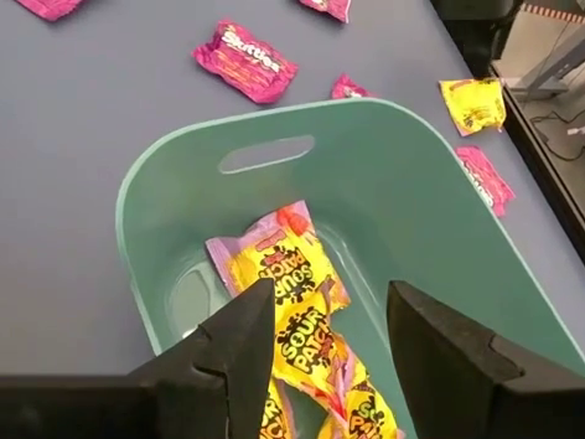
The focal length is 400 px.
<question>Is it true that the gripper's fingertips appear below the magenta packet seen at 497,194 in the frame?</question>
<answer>Yes</answer>
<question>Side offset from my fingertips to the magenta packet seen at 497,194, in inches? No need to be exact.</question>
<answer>Right by 8 in</answer>
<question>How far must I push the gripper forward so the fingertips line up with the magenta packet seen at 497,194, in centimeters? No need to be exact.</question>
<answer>Approx. 30 cm</answer>
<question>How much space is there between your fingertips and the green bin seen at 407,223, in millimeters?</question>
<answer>Approx. 174 mm</answer>
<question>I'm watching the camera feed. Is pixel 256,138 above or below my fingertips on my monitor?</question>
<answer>Above</answer>
